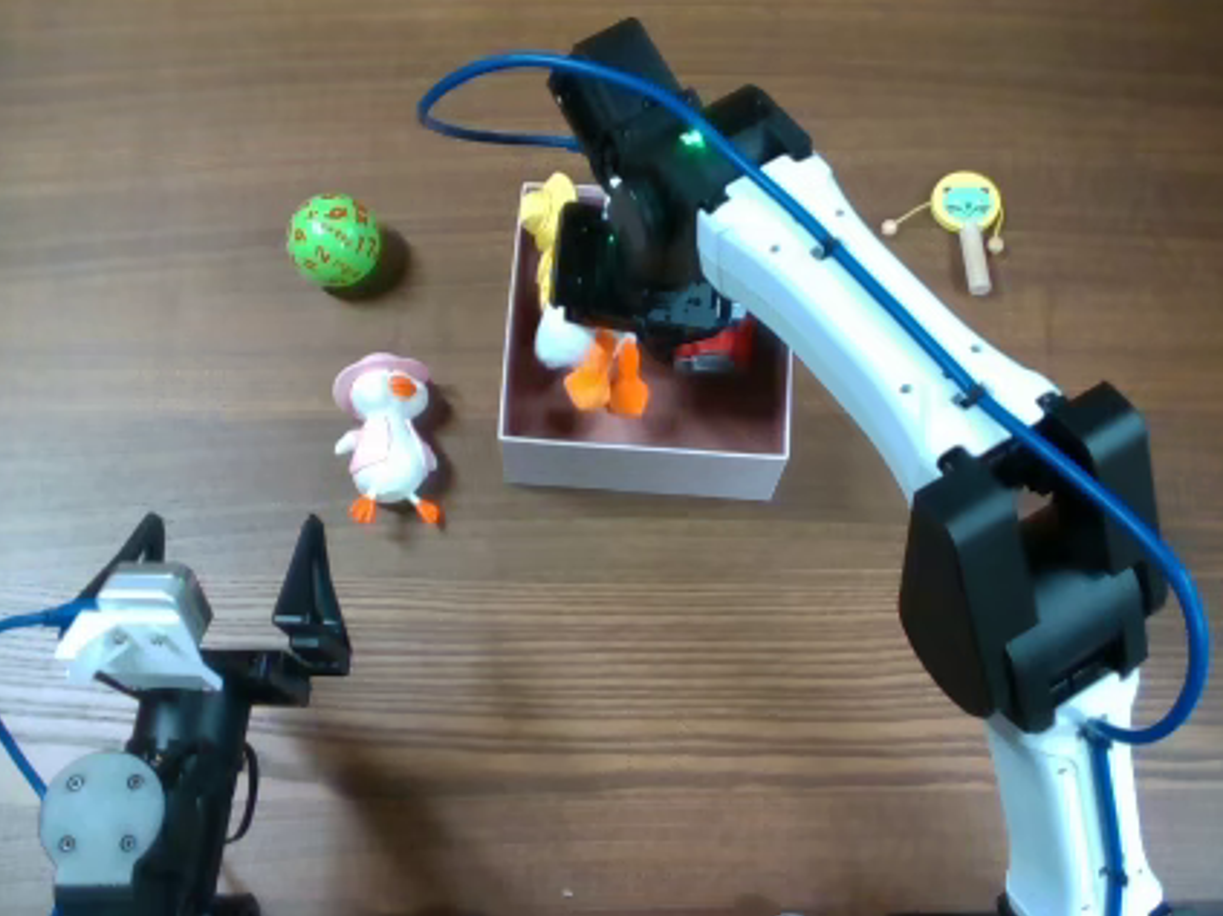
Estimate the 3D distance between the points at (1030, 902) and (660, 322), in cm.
37.8
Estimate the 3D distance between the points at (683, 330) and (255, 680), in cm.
32.7
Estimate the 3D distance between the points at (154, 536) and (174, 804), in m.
0.20
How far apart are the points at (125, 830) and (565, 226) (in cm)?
41.1
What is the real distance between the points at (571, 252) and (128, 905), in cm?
42.5
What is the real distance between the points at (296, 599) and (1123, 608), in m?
0.40
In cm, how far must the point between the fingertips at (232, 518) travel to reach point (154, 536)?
4.9
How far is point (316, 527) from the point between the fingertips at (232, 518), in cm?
5.2
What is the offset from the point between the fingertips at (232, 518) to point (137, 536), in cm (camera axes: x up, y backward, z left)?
-1.0, 1.0, 5.1
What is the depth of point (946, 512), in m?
0.49
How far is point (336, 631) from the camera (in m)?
0.73
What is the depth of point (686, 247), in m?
0.63
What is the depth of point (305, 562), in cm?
71.2
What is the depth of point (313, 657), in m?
0.71
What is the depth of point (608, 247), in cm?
75.9
